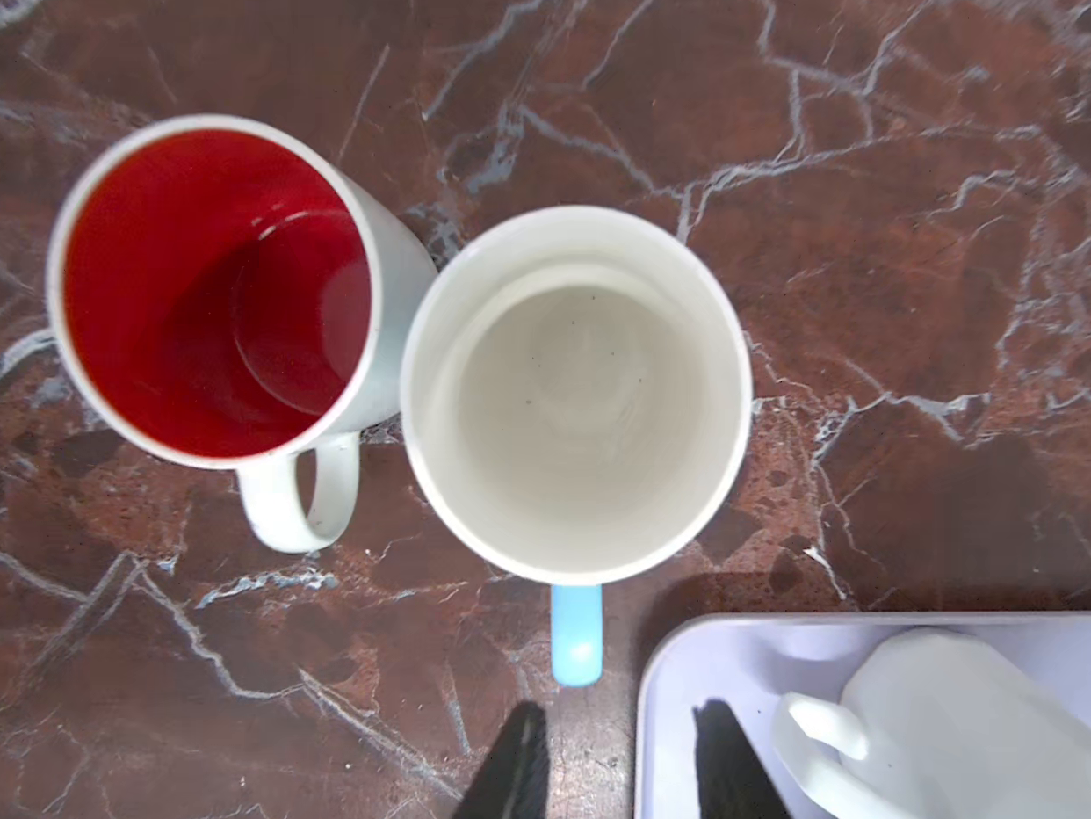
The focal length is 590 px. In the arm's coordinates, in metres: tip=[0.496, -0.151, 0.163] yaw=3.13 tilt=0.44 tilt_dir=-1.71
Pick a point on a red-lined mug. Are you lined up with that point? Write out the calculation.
Red-lined mug: pixel (219, 286)
Where the gripper would land: (601, 604)
Gap right in the image ≈ -0.131 m
Gap up in the image ≈ 0.086 m
Image right, in the arm's axes = (cos(yaw), sin(yaw)) = (cos(3.13), sin(3.13)) = (-1.000, 0.012)
Image up, in the arm's axes = (-sin(yaw), cos(yaw)) = (-0.012, -1.000)
Move = gap right · image right + gap up · image up = -0.131 · (-1.000, 0.012) + 0.086 · (-0.012, -1.000) = (0.130, -0.088) m
Goal = tip + move = (0.496, -0.151) + (0.130, -0.088) = (0.626, -0.239) m
Length of the move = √(0.130² + (-0.088)²) = 0.157 m
Lined up (within 0.02 m)? 0.157 ≥ 0.02, so no
